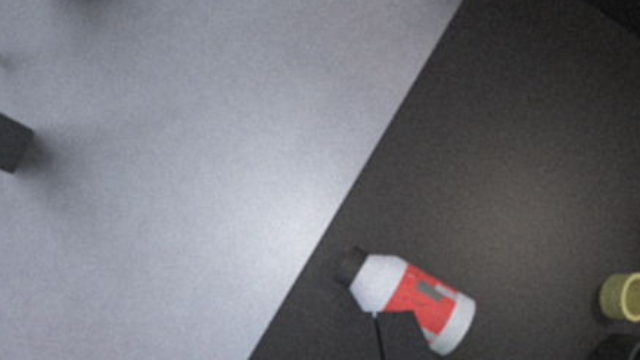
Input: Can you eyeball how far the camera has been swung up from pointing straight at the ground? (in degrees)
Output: 16
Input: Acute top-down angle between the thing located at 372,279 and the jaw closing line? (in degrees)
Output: 32
